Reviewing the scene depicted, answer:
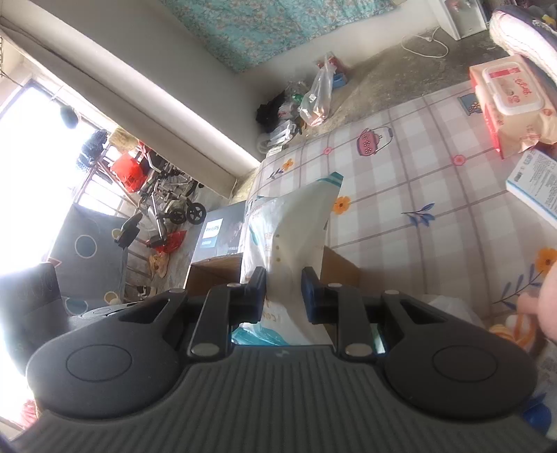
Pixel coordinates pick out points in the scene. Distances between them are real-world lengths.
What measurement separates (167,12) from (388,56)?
1490 mm

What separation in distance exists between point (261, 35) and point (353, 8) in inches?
23.85

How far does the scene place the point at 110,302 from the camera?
6.313ft

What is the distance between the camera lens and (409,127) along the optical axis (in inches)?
15.82

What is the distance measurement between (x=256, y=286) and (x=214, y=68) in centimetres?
185.2

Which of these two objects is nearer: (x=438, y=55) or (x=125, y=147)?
(x=438, y=55)

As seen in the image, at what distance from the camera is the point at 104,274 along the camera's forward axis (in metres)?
1.960

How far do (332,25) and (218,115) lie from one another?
91.9cm

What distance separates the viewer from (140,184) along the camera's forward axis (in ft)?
6.302

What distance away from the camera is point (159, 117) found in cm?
143.6

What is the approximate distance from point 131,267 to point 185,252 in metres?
0.788

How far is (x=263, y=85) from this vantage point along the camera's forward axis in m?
1.758

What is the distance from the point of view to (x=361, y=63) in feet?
4.824

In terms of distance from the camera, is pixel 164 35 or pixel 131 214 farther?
pixel 131 214

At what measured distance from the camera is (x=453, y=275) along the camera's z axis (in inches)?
10.09

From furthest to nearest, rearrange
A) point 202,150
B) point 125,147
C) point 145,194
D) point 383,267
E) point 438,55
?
1. point 125,147
2. point 145,194
3. point 202,150
4. point 438,55
5. point 383,267

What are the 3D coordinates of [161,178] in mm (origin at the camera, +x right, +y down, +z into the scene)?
(-907, -254, 1813)

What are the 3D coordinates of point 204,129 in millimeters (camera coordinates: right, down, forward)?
(-477, -510, 1494)

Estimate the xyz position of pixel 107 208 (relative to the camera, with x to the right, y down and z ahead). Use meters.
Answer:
(-1.726, -0.040, 2.166)

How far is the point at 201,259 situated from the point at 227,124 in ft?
3.428

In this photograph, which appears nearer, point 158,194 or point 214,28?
point 214,28

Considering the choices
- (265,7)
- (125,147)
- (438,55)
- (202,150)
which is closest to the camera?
(438,55)

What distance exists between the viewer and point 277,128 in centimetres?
168.2
